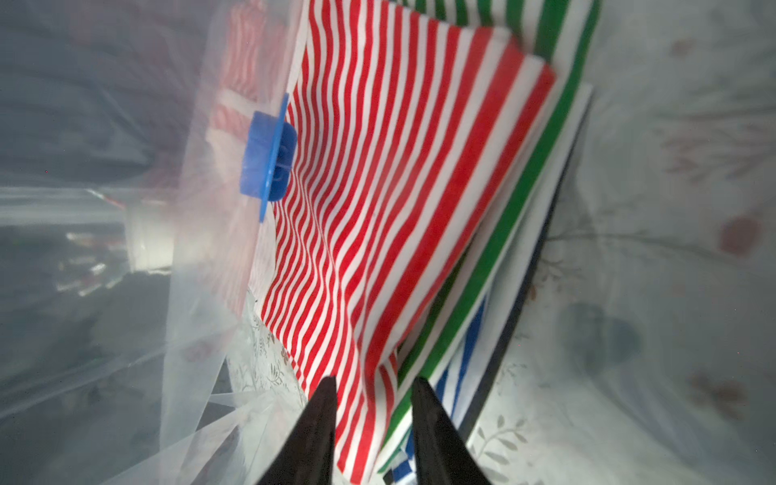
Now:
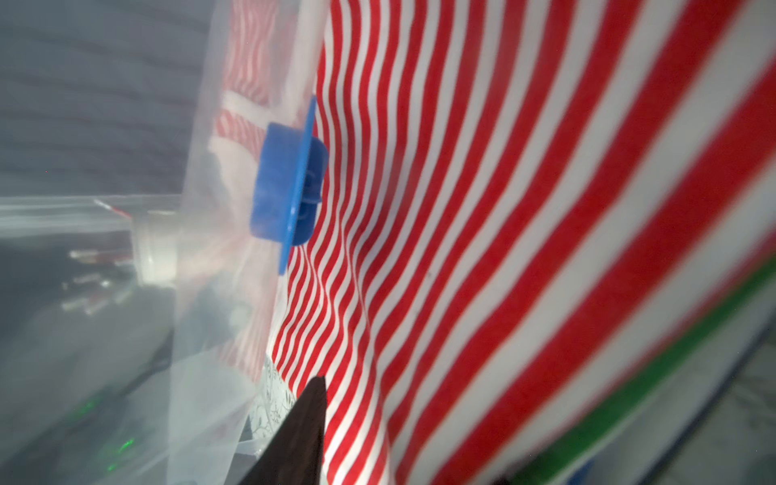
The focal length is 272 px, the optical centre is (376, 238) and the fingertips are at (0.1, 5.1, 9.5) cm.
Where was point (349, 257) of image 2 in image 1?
[317, 217]
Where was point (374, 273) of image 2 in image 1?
[337, 224]
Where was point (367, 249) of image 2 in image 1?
[331, 208]
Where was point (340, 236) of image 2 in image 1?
[309, 201]
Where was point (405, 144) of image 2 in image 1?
[360, 129]
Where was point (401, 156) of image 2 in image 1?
[357, 137]
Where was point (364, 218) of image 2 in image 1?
[329, 186]
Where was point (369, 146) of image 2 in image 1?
[337, 131]
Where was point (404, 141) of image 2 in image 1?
[360, 126]
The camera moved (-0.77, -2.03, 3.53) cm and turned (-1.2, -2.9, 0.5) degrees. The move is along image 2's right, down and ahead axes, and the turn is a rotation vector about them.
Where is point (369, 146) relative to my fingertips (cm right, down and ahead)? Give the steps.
Match in image 1: (337, 131)
Lens distortion: small, but non-square pixels can throw off triangulation
Estimated depth ≈ 12.9 cm
Right of the camera ≈ -0.3 cm
Down from the camera ≈ -4.0 cm
Offset = (right, down, depth) - fingertips = (-0.3, -4.0, 12.9) - (0.1, 5.1, 9.5) = (-0.4, -9.1, 3.4) cm
Between the fingers? no
